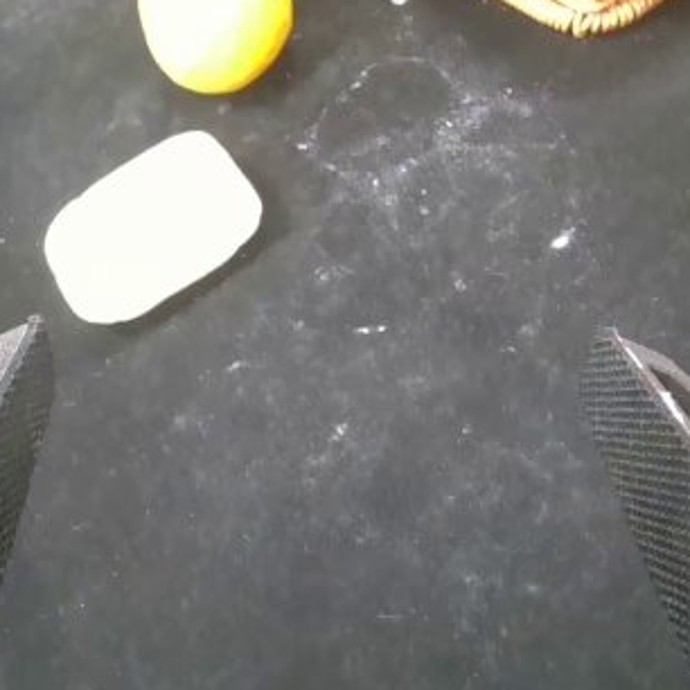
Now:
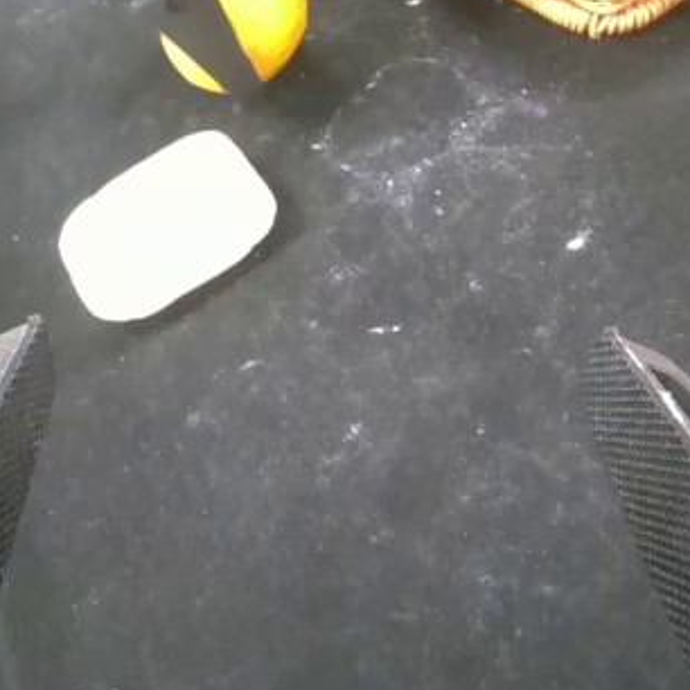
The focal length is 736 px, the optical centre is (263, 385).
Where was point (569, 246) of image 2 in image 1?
[554, 245]
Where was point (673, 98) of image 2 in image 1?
[656, 95]
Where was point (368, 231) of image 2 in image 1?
[354, 230]
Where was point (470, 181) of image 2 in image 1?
[455, 180]
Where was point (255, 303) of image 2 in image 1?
[241, 304]
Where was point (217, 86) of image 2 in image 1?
[202, 86]
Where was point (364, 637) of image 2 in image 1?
[350, 638]
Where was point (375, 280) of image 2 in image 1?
[361, 280]
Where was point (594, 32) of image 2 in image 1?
[578, 31]
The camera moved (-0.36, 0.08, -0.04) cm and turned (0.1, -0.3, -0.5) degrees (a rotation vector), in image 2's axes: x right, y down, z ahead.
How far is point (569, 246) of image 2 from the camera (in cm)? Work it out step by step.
Same point in image 1: (554, 245)
Lens distortion: small
With the camera's turn undone = (554, 245) rotated by (-0.1, 0.3, 0.5) degrees = (560, 249)
Disparity in x = 560 - 569 = -9 px, too small to triangulate
Depth by eye: about 25.7 cm
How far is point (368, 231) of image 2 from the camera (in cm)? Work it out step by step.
Same point in image 1: (354, 230)
Lens distortion: small
With the camera's turn undone = (354, 230) rotated by (-0.1, 0.3, 0.5) degrees = (359, 232)
Disparity in x = 359 - 368 = -9 px, too small to triangulate
Depth by eye: about 28.6 cm
